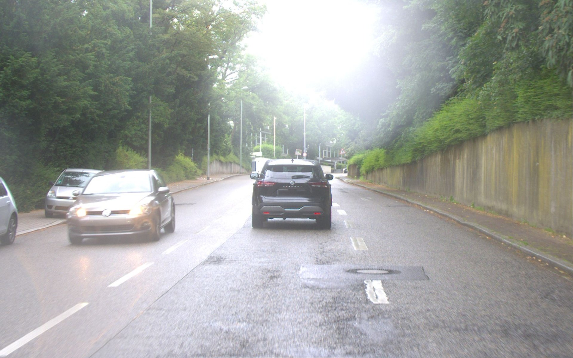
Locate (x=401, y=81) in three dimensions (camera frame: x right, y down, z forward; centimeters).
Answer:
(627, -500, 5490)

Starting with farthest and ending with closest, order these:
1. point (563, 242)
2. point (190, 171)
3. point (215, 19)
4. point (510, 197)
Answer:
point (190, 171), point (215, 19), point (510, 197), point (563, 242)

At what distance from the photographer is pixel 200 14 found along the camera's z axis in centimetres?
5943

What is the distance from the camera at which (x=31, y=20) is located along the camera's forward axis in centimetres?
2979

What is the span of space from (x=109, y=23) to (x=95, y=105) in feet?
15.9

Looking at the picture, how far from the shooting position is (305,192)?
22394 millimetres

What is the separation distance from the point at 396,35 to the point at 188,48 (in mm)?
16102

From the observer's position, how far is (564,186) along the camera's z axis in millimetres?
21098

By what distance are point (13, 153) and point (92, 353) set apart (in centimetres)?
2288

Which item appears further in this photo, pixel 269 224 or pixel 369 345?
pixel 269 224

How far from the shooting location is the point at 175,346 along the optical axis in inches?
331

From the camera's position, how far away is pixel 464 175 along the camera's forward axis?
3650 cm

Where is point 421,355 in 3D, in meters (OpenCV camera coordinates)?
(1.09, 1.42, 8.14)

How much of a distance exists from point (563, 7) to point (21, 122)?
57.0ft

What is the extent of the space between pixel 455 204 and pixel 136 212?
16253mm

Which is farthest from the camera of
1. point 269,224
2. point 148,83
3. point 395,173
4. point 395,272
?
point 395,173

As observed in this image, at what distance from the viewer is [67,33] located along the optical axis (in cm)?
3229

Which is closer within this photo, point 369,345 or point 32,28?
point 369,345

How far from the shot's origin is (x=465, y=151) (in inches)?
1438

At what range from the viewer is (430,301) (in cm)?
1142

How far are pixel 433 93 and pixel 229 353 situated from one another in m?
40.1

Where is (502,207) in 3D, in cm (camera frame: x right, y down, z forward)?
(611, 90, 2867)

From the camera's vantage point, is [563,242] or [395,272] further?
[563,242]
